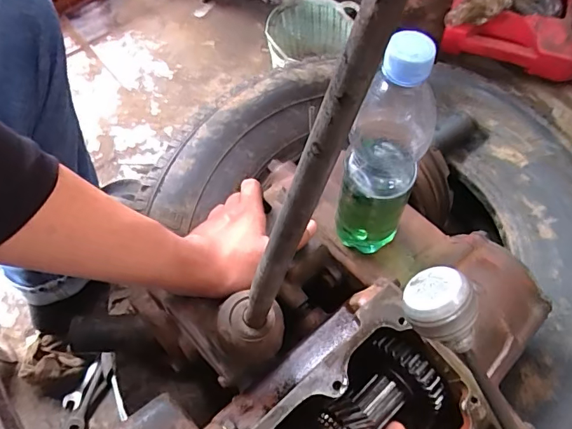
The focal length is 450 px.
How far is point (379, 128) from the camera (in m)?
0.357
